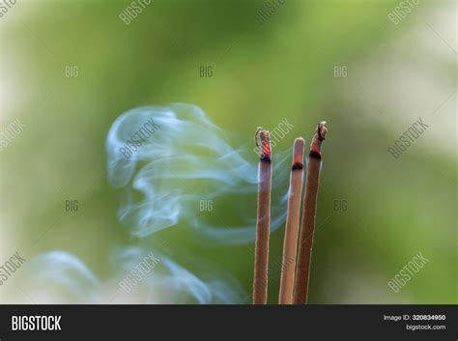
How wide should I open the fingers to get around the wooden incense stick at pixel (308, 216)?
0.1 inches
